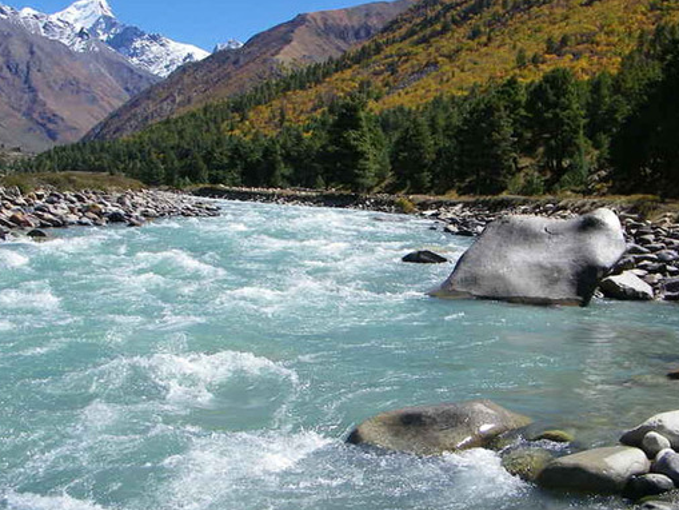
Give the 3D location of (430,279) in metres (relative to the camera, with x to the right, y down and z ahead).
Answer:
(2.49, 0.67, 19.08)

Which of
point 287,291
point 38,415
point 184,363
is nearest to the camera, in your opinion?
point 38,415

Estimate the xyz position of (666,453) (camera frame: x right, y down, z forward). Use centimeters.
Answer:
(290, 177, 599)

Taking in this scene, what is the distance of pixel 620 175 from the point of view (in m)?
46.3

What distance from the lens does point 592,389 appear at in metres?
8.86

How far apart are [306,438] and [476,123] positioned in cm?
5705

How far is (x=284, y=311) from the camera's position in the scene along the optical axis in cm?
1476

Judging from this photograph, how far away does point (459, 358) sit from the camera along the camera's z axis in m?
10.8

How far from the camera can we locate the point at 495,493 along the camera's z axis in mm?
6083

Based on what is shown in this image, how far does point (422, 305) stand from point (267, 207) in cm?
4884

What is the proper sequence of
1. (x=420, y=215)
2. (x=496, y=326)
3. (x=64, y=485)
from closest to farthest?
(x=64, y=485), (x=496, y=326), (x=420, y=215)

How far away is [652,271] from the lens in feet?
59.3

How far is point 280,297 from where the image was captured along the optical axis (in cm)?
1641

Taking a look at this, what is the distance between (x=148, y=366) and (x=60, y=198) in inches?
1381

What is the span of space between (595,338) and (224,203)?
61998mm

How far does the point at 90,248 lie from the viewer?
25151 millimetres

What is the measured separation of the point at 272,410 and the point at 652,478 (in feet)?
14.9

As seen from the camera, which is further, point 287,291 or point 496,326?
point 287,291

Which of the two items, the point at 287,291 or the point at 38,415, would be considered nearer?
the point at 38,415

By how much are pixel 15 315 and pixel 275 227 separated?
23.7 metres

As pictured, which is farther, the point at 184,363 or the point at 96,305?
the point at 96,305

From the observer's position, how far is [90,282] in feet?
60.0

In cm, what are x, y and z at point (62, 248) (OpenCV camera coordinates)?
(-921, -21, 2477)
